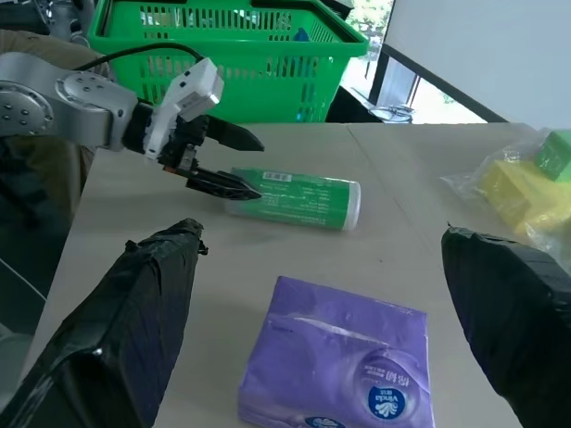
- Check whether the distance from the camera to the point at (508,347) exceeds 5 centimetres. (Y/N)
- Y
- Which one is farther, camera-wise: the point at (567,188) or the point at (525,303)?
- Probably the point at (567,188).
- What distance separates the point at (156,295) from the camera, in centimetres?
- The point at (156,295) sits about 7.0 centimetres away.
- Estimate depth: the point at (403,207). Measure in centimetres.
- Around 45.9 centimetres.
